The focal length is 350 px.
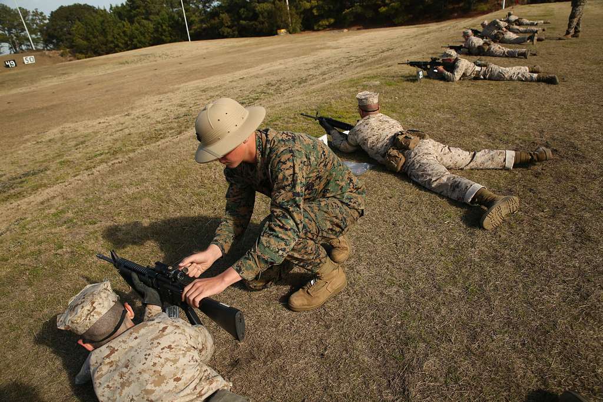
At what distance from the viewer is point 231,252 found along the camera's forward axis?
14.1 feet

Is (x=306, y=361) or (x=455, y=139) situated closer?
(x=306, y=361)

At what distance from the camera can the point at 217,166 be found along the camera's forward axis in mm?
6625

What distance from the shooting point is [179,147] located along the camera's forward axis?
8.20 metres

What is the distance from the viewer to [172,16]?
67125 millimetres

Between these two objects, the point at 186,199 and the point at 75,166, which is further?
the point at 75,166

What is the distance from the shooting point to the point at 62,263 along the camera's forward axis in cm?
455

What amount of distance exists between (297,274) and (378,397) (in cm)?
159

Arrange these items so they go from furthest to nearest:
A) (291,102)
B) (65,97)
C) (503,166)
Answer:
(65,97)
(291,102)
(503,166)

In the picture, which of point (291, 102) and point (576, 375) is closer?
point (576, 375)

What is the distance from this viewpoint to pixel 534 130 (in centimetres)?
662

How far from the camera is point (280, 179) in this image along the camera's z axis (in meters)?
2.74

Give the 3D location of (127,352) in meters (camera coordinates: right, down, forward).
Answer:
(-1.21, 1.05, 2.43)

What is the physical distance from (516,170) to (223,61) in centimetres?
2735

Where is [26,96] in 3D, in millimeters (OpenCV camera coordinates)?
(-17262, -6550, 22000)

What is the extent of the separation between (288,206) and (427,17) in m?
52.9

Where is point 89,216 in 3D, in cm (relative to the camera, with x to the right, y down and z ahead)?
(-338, 25, 559)

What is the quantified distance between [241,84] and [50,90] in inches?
612

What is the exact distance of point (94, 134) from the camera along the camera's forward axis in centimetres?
1141

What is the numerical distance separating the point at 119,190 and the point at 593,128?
8.61 meters

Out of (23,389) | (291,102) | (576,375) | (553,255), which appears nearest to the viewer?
(576,375)

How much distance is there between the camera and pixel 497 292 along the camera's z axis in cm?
315

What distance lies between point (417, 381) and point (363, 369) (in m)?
0.40
